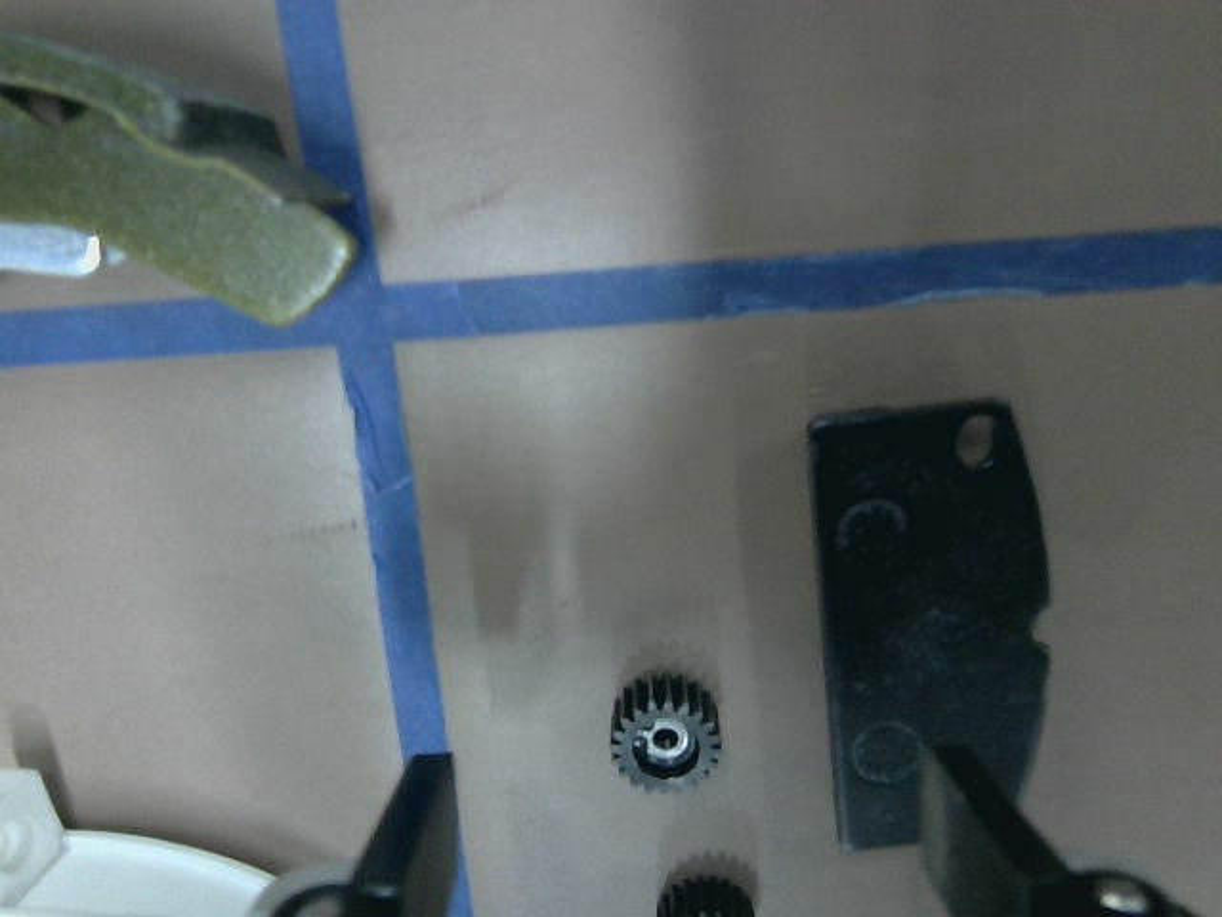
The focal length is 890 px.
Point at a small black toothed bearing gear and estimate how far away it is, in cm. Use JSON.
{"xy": [663, 721], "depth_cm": 17.2}
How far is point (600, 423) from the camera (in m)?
0.162
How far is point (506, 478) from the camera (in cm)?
16.6
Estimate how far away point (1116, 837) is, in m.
0.186
